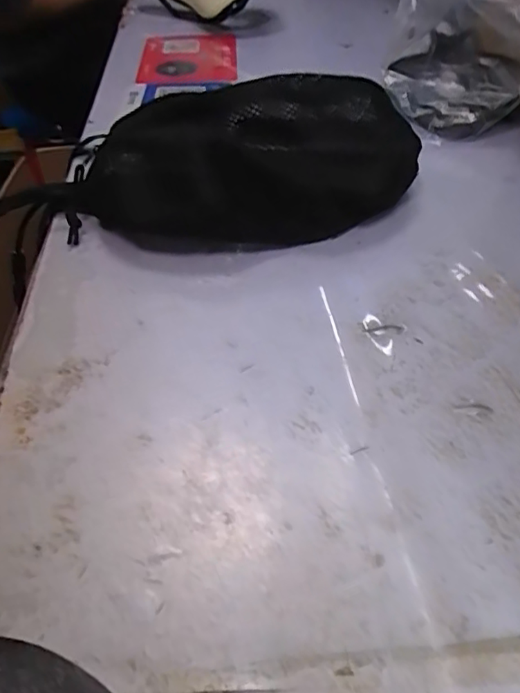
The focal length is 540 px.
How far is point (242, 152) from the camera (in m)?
0.361
